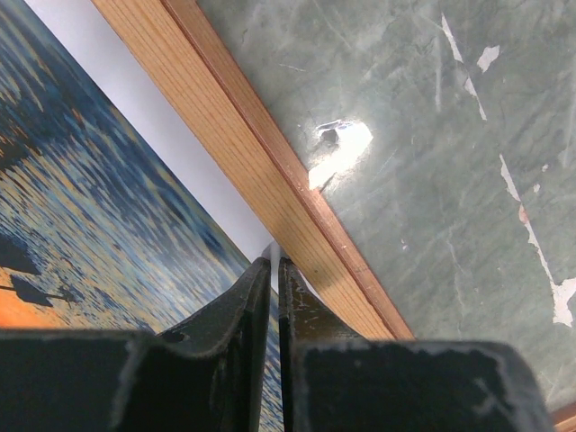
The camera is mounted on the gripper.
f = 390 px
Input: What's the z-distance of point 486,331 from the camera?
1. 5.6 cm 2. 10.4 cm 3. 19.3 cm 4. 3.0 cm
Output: 3
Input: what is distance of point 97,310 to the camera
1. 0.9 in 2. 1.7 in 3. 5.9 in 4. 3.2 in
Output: 3
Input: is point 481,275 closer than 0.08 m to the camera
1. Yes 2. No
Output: 2
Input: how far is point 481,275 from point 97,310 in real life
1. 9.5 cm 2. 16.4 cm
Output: 2
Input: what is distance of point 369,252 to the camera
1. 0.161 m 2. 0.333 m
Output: 1
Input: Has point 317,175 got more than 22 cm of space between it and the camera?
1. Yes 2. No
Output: 2
